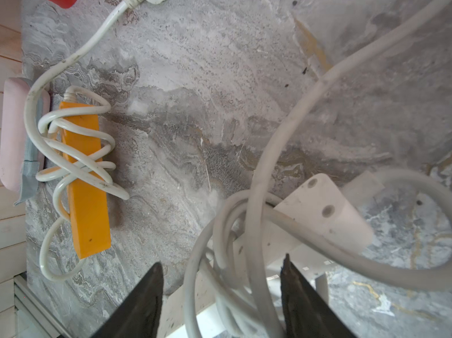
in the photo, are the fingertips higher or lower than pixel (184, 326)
In the photo, the fingertips appear higher than pixel (184, 326).
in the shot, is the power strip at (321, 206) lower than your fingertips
No.
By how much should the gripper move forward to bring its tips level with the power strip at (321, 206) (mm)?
23 millimeters in the pointing direction.
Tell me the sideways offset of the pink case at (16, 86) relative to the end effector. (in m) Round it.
It's 0.32 meters to the left.
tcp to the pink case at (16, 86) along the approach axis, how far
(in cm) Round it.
Roughly 24 centimeters.
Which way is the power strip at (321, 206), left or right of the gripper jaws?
Looks like right.
